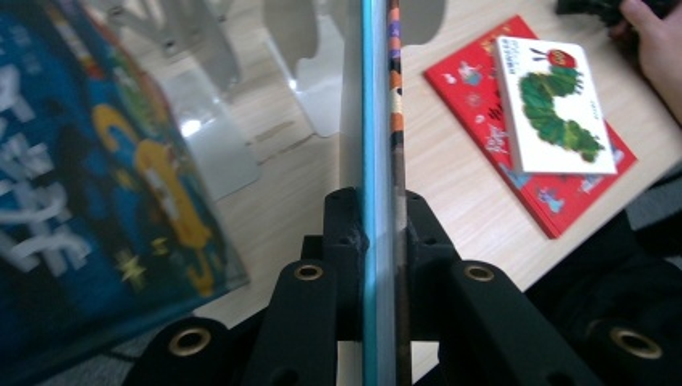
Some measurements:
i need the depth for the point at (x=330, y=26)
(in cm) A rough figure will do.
41 cm

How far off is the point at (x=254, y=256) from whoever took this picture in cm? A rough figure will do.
33 cm

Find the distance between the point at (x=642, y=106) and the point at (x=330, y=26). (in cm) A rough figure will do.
44 cm

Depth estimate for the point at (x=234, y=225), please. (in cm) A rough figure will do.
34 cm

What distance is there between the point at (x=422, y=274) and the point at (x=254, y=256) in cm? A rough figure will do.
28 cm

